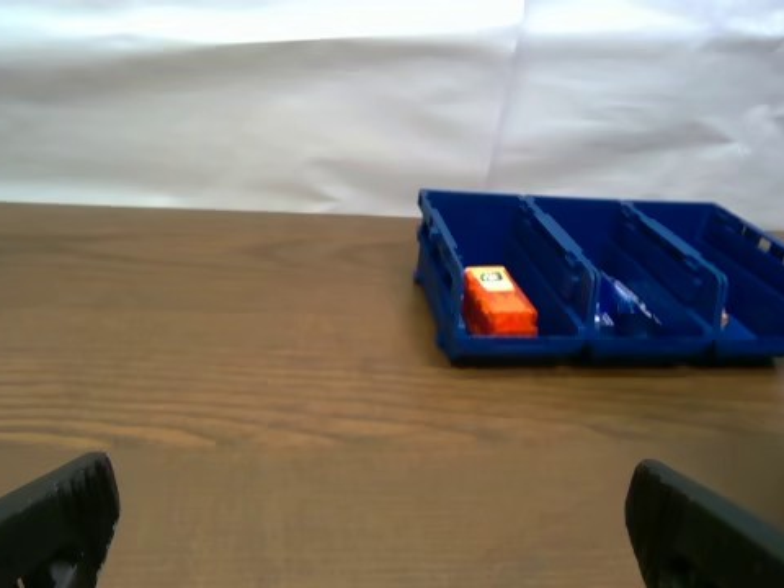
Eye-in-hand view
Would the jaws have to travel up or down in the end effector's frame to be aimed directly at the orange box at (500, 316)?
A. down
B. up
A. down

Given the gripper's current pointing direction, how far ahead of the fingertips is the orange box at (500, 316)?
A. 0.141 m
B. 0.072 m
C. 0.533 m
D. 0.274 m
D. 0.274 m

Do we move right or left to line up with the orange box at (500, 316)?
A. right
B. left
A. right

